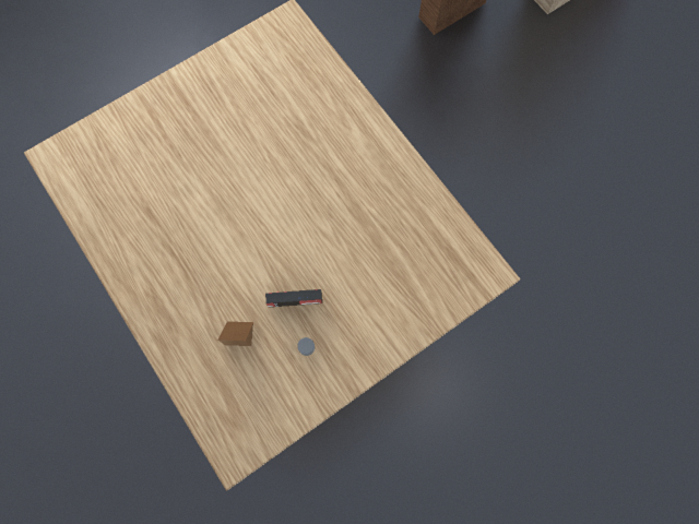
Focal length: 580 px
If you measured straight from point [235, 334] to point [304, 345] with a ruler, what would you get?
12.4 cm.

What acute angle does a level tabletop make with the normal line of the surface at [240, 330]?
35 degrees.

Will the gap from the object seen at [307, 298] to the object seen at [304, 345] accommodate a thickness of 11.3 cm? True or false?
False.

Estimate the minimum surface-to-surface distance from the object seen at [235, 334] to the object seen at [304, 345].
8.6 cm.

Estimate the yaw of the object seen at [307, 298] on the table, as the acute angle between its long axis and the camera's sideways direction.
4 degrees.

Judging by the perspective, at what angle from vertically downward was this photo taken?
16 degrees.

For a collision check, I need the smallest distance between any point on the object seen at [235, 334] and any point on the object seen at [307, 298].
3.9 cm.

